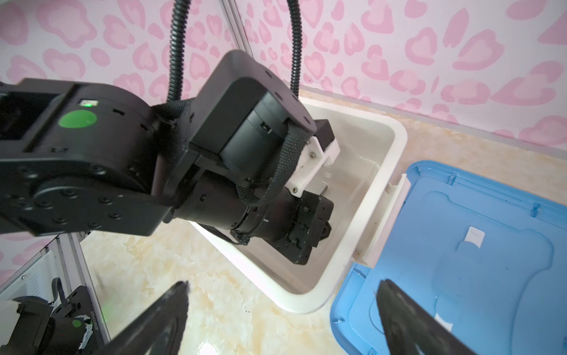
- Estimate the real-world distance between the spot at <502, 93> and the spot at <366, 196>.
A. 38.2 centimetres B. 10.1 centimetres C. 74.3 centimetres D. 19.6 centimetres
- A
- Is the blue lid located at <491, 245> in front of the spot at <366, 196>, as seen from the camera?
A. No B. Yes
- A
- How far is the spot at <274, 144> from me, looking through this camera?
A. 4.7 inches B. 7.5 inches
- A
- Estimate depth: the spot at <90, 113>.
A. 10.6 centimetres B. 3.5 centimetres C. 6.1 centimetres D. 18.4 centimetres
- A
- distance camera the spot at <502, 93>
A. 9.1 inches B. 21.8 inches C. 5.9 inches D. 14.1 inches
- D
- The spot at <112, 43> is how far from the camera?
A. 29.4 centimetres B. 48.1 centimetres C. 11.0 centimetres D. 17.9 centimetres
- B
